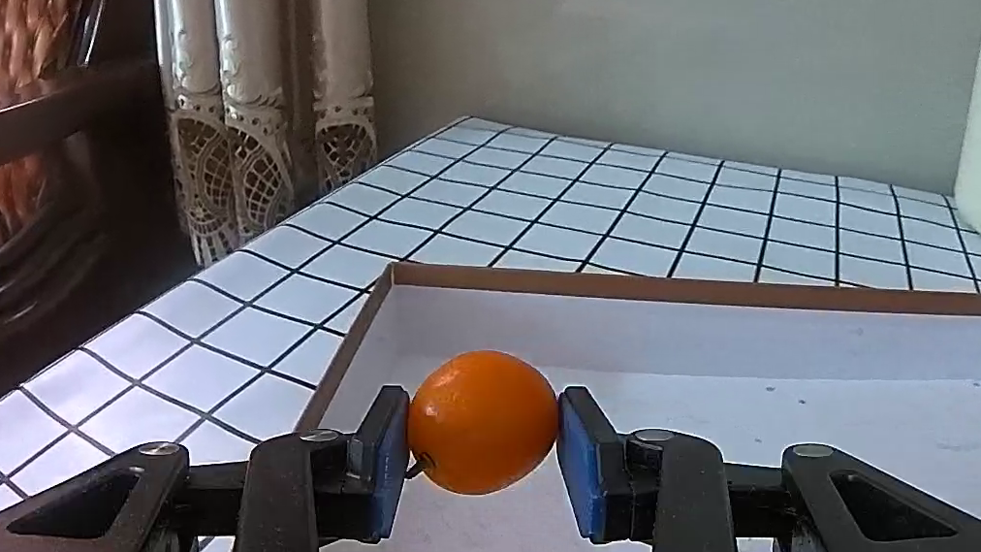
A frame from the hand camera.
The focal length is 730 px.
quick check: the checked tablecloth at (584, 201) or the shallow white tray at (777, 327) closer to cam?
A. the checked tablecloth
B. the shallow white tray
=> B
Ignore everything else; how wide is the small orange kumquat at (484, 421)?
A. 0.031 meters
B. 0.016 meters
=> A
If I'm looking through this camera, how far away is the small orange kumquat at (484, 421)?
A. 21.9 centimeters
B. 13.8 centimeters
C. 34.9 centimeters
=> B
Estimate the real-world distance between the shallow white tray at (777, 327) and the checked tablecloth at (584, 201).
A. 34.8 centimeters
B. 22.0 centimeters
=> B
